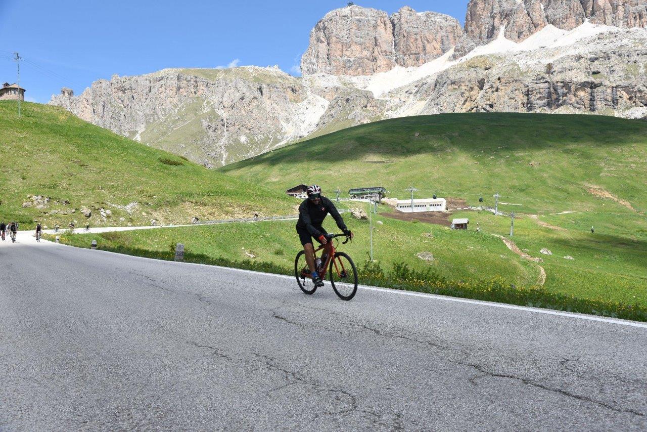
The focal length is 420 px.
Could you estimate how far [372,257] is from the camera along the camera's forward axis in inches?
1953

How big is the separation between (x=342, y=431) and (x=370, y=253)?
152 feet

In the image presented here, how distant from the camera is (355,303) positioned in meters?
10.3

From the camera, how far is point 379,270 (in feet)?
63.9

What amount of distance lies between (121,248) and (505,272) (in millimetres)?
41238

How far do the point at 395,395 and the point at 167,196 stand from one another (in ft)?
211

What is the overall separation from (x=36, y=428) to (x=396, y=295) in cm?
874

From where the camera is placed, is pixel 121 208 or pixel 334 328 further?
pixel 121 208

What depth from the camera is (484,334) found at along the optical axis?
7223 millimetres

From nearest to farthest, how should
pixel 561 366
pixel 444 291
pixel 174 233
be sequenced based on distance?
1. pixel 561 366
2. pixel 444 291
3. pixel 174 233

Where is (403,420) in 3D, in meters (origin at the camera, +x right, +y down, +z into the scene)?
(0.80, 2.03, 4.20)

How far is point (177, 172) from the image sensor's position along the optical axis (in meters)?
79.4

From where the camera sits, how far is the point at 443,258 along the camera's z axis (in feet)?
169

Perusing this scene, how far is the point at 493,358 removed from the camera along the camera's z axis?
592 cm

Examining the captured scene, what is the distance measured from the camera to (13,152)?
6781 cm

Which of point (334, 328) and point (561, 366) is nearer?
point (561, 366)

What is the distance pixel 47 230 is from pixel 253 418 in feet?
179

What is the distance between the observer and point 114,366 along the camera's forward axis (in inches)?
240

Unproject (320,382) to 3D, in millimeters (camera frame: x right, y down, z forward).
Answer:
(-41, 2071, 5246)

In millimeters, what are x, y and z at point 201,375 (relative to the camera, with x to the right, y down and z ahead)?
(-1631, 2139, 5660)

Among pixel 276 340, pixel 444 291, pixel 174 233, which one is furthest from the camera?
pixel 174 233

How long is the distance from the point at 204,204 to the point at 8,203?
24.3 meters
